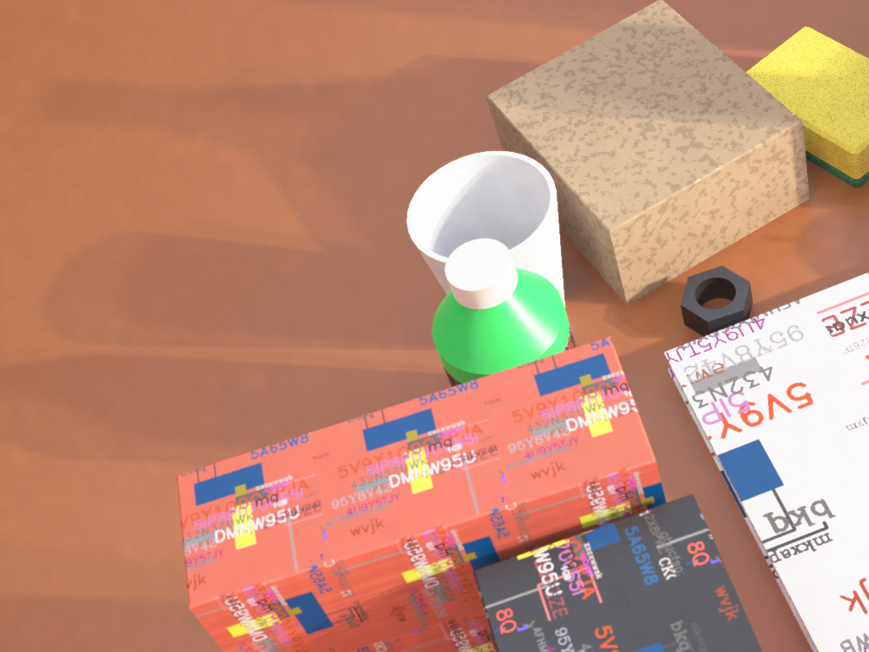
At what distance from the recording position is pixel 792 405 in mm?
704

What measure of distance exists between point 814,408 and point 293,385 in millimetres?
279

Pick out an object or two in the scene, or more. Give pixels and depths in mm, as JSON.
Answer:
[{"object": "nut", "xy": [712, 289], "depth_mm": 769}, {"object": "sponge", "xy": [823, 99], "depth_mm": 803}]

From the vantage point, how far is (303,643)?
20.17 inches

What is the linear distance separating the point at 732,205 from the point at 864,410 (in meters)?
0.138

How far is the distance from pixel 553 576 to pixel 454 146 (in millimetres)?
463

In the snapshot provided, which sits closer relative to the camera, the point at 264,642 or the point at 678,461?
the point at 264,642

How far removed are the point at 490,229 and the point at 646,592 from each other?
1.177 ft

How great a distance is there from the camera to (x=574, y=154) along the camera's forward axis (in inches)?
30.76

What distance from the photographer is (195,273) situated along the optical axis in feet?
2.901

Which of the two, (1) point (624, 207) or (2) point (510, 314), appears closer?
(2) point (510, 314)

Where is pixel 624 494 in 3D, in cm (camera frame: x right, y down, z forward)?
(6.2, 5.5, 48.3)

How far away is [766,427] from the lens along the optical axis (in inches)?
27.57

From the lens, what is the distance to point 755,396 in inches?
28.05

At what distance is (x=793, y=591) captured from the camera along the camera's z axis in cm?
64.5

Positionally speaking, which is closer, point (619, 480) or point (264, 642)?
point (619, 480)

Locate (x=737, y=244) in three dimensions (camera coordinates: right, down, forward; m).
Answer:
(0.162, -0.044, 0.794)

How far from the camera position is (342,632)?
0.511 metres
